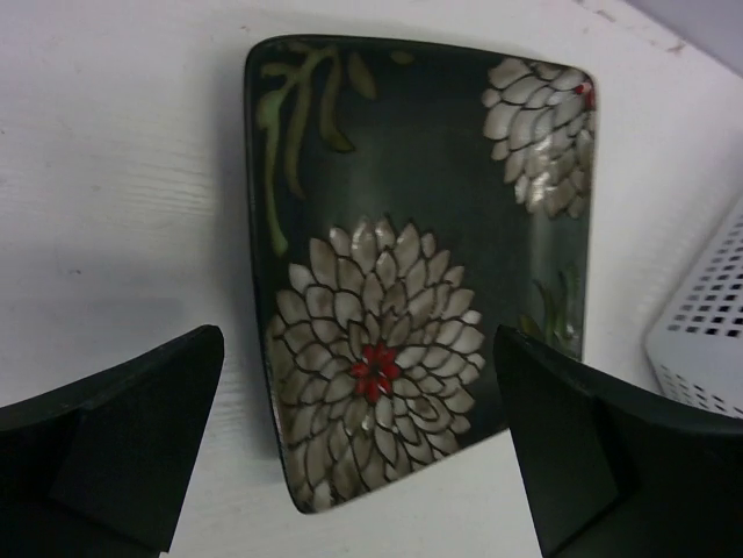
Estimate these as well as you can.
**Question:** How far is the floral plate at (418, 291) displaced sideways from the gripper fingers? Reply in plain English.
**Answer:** Close to 27 mm right.

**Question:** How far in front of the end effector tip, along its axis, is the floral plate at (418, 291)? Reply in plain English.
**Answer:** 53 mm from the fingertips.

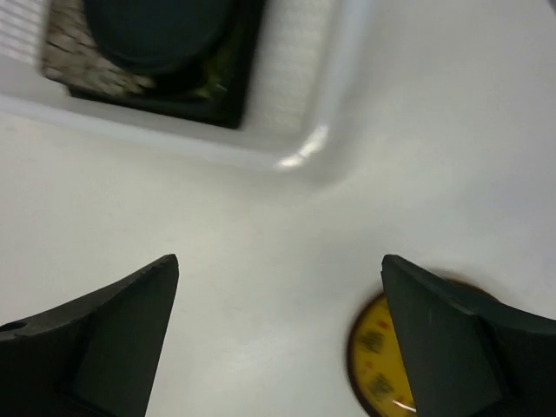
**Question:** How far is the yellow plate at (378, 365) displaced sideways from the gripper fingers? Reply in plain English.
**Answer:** Close to 87 mm right.

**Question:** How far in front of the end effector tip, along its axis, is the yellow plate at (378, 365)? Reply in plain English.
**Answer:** 15 mm from the fingertips.

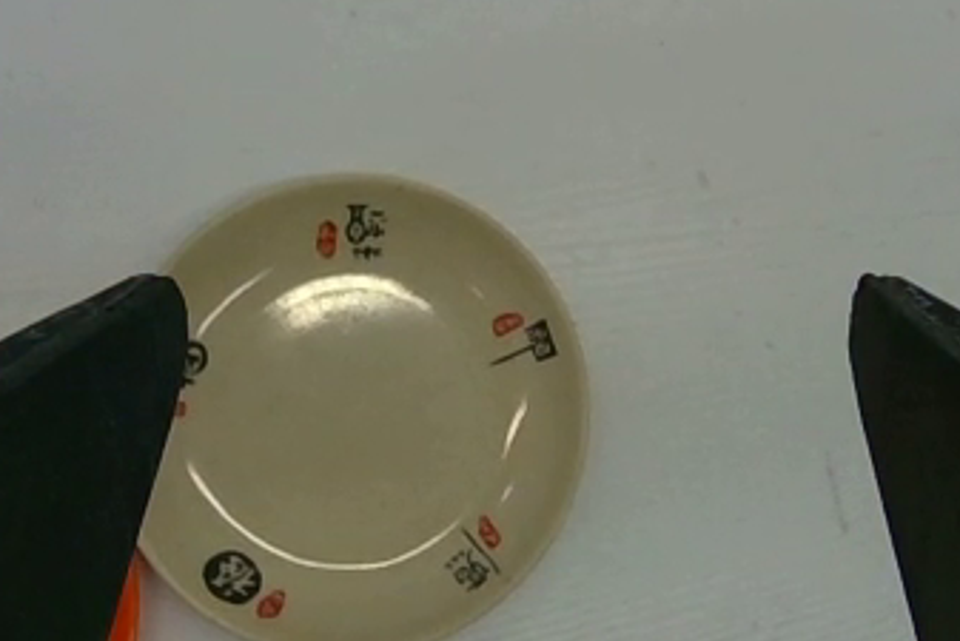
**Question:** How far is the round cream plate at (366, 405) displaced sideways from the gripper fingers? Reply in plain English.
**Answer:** Close to 57 mm left.

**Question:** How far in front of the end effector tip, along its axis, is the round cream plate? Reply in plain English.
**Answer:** 90 mm from the fingertips.

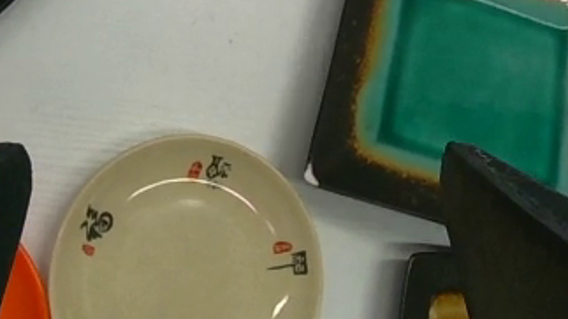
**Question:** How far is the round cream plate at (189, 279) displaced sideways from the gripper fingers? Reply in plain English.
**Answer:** Close to 32 mm left.

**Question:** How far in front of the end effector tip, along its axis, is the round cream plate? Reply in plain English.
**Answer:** 71 mm from the fingertips.

